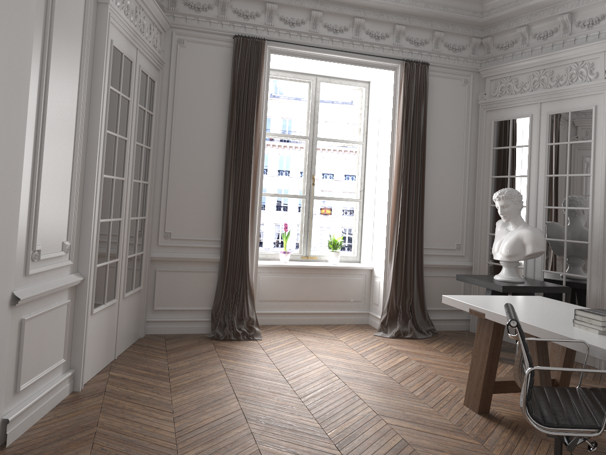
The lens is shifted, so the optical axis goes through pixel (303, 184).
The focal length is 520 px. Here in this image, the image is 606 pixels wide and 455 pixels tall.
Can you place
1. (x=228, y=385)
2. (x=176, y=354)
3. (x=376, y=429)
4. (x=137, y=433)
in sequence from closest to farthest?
(x=137, y=433), (x=376, y=429), (x=228, y=385), (x=176, y=354)

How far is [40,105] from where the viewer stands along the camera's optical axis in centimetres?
298

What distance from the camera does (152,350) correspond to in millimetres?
4694

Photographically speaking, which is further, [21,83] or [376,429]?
[376,429]

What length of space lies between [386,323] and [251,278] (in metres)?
1.61

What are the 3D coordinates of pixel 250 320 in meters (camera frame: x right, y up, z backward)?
(-0.54, -1.38, -5.35)

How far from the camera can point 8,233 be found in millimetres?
2647

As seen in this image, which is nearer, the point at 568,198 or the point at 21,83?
the point at 21,83

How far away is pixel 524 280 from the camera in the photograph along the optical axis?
16.7ft

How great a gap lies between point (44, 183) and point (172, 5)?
2.93 metres

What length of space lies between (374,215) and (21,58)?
14.7ft

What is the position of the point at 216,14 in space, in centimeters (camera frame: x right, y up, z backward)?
(-91, 180, -552)

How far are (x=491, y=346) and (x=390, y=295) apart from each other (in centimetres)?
230

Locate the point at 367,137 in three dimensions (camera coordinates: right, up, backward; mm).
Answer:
(825, 614, -6719)

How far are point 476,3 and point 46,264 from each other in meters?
5.27

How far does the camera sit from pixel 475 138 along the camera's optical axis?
6.40 meters

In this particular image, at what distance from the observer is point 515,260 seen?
16.5ft

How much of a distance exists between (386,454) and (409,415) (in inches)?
25.4

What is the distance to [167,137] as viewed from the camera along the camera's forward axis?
5.36m

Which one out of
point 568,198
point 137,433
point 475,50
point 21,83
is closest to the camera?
point 21,83

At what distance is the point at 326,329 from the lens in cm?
589

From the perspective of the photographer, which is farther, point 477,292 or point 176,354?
point 477,292

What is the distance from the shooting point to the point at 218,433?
308 cm
